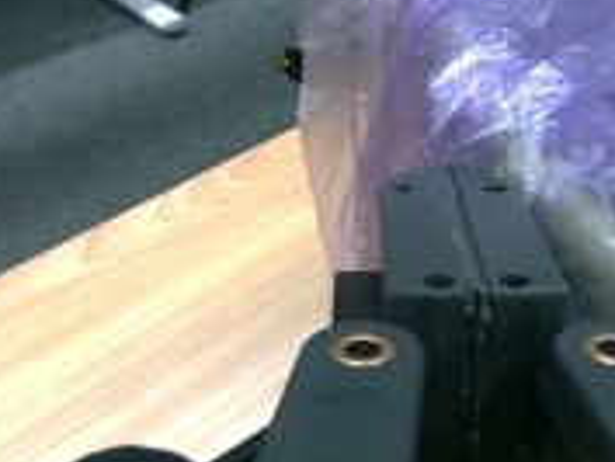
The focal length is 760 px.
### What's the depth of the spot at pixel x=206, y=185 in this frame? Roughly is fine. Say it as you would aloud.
forty centimetres

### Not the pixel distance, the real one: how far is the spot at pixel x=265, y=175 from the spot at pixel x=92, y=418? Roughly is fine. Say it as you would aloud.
sixteen centimetres

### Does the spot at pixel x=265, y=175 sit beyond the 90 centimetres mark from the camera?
no

